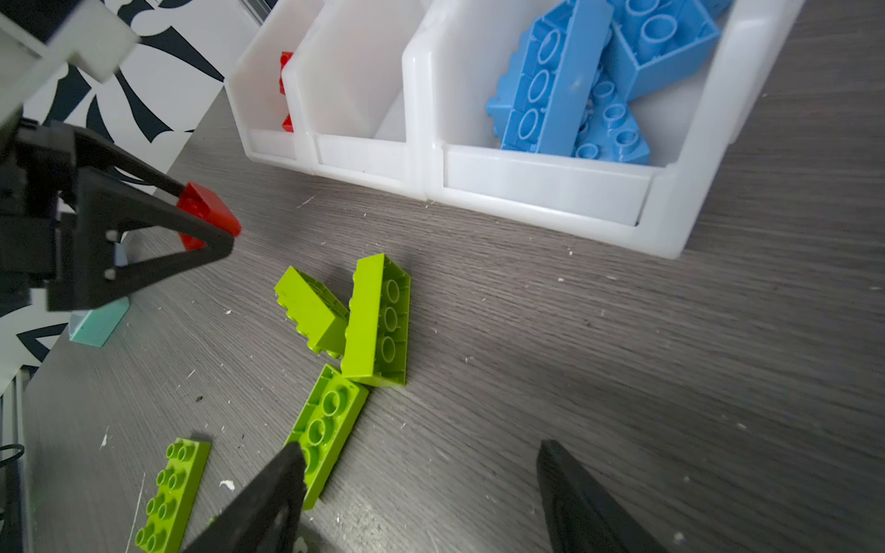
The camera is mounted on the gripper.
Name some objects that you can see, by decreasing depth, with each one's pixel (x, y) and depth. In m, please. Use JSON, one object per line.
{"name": "white plastic bin", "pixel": [259, 109], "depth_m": 0.309}
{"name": "white plastic bin", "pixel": [389, 95], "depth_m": 0.275}
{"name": "green toy brick", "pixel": [168, 513], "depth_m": 0.206}
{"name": "green toy brick", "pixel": [318, 315], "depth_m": 0.179}
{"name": "green toy brick", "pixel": [322, 428], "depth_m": 0.177}
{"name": "blue toy brick", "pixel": [499, 107], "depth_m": 0.170}
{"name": "green toy brick", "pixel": [376, 332], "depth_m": 0.156}
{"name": "blue toy brick", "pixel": [608, 131], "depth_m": 0.148}
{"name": "blue toy brick", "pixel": [558, 57], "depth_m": 0.140}
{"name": "blue toy brick", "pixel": [654, 45], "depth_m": 0.133}

